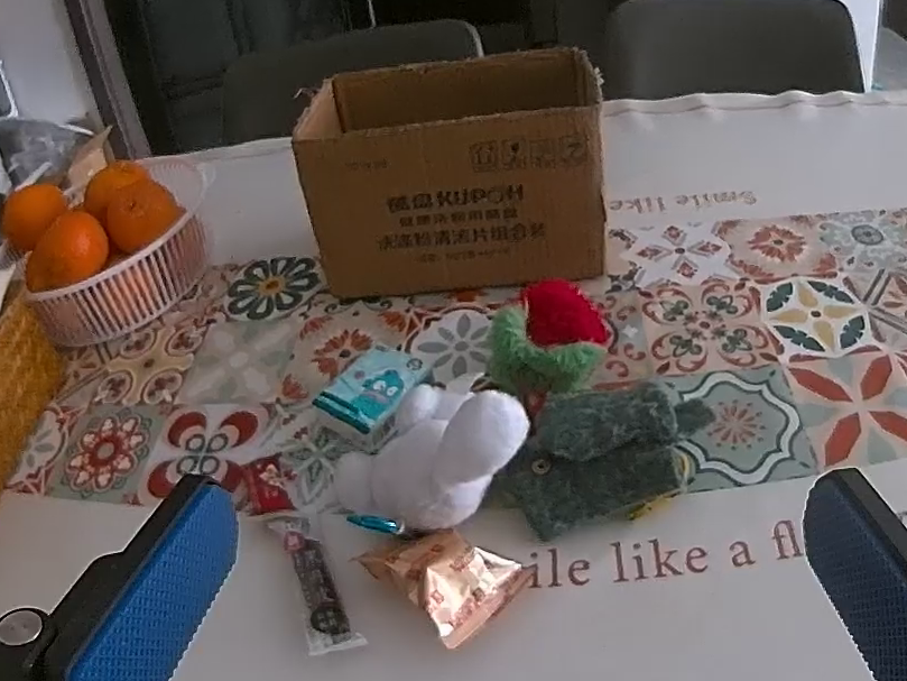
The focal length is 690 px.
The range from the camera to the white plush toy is 34 centimetres.
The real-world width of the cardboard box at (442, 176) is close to 23 centimetres.
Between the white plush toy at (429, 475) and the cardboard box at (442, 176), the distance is 24 centimetres.
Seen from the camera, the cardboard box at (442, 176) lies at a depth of 50 centimetres.
